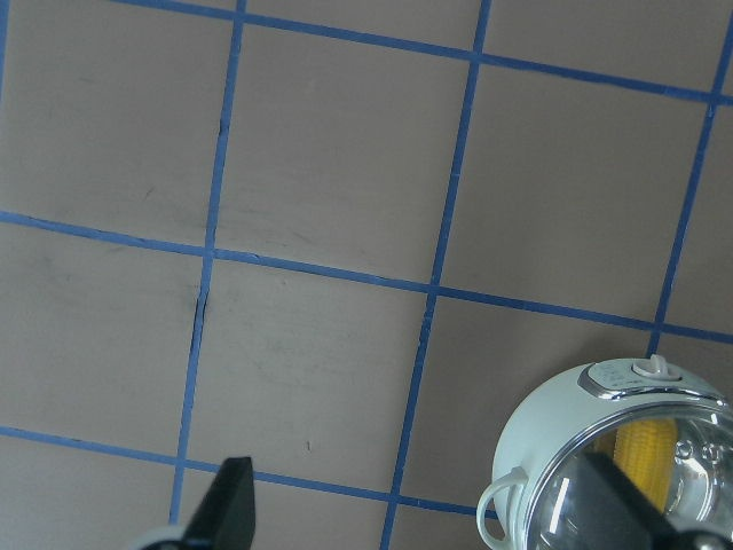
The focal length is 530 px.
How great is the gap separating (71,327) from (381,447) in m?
0.361

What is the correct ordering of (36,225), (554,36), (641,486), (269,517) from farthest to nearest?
(269,517), (36,225), (554,36), (641,486)

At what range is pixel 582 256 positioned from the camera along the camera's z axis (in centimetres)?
55.1

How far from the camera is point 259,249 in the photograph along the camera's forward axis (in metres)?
0.556

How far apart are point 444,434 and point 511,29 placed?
0.425 m

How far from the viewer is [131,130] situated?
0.543 meters

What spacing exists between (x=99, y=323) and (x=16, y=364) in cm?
10.6

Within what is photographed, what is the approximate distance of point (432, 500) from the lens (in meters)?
0.589

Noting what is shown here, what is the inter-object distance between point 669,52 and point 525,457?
421 mm

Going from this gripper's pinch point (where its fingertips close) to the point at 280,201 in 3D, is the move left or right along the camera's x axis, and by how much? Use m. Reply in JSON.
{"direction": "left", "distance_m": 0.107}

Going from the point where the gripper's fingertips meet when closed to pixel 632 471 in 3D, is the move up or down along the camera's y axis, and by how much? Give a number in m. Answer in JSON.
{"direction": "down", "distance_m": 0.124}

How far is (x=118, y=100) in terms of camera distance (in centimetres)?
53.9

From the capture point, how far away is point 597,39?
52.3 centimetres

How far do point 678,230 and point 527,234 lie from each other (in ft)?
0.510

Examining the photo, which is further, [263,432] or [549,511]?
[263,432]

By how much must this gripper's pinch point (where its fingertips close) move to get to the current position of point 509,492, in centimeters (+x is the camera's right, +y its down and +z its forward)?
(11.6, 14.5, 33.3)

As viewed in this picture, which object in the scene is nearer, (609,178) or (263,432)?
(609,178)

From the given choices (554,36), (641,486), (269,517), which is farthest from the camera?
(269,517)

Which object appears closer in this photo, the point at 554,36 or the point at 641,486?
the point at 641,486

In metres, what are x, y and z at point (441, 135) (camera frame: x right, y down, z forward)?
(0.071, -0.140, 0.538)

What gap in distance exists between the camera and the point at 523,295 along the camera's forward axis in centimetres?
55.8

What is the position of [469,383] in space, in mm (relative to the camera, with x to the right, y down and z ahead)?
(105, 118, 571)

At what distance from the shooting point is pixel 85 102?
0.540 metres

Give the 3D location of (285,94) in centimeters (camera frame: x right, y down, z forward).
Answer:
(-8.7, -18.2, 53.6)

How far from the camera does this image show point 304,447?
1.914ft

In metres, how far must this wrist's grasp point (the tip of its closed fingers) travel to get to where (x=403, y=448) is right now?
0.442

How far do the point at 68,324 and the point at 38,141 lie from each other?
0.194m
